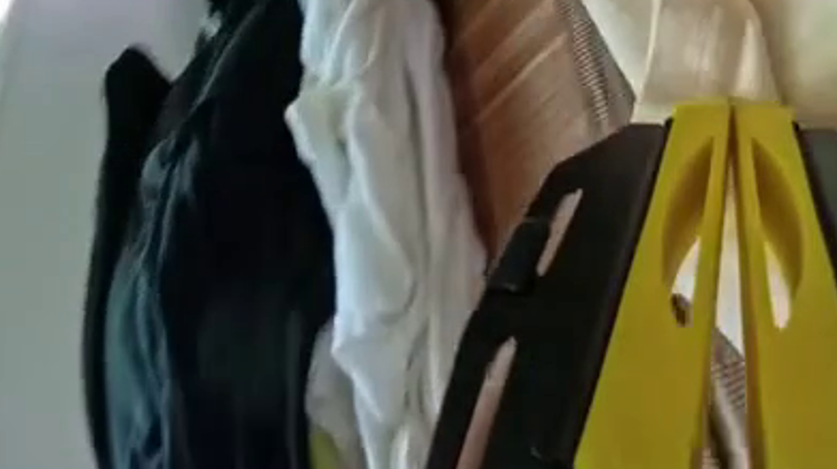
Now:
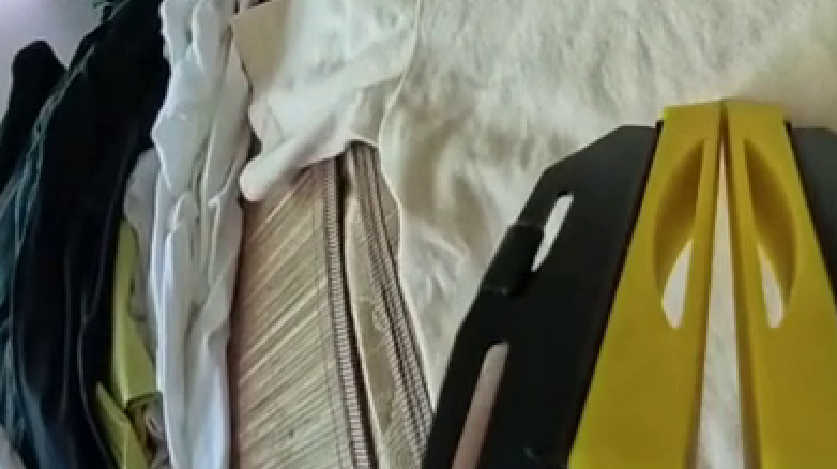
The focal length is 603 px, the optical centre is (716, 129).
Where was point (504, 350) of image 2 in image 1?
on the gripper
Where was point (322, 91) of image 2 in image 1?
hidden
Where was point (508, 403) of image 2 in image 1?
on the gripper
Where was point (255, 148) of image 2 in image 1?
hidden
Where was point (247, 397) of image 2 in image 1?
out of view
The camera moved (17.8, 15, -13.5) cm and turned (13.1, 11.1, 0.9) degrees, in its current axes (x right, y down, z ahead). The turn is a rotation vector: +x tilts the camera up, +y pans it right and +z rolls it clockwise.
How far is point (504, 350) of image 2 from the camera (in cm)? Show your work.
In image 1: it moves with the camera, so can't triangulate
Depth ≈ 7.5 cm
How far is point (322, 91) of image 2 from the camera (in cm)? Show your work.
In image 1: hidden, so can't triangulate
Depth ≈ 30.8 cm
